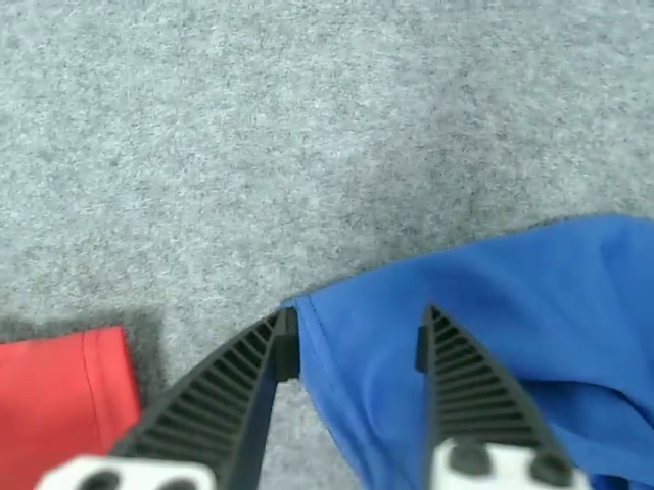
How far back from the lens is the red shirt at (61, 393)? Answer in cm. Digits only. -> 19.0
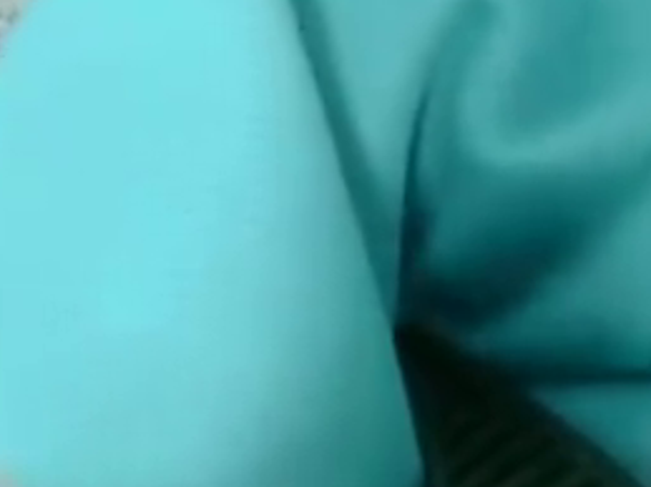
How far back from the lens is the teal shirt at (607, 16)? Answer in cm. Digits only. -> 12.7
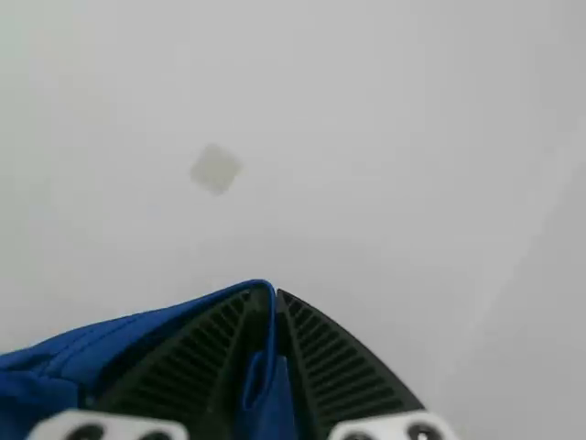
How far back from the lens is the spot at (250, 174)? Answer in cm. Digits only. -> 52.3
